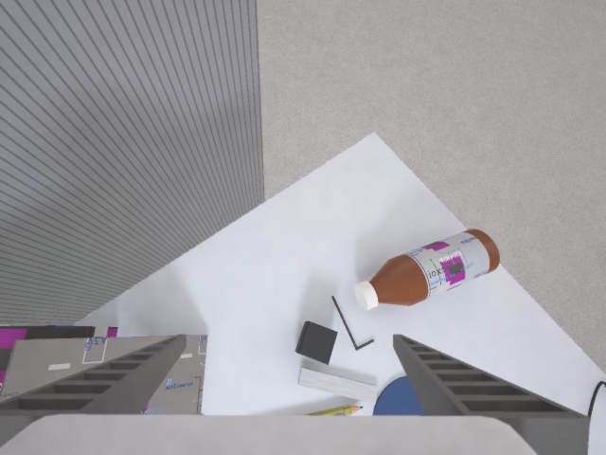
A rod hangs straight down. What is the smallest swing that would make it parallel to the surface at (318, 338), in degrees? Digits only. 90
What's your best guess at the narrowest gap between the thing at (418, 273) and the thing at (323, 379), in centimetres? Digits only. 7.6
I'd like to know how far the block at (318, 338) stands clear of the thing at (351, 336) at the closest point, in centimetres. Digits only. 1.7
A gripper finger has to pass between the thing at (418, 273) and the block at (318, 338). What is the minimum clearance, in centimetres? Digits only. 4.0
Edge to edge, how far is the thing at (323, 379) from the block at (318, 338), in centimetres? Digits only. 1.0
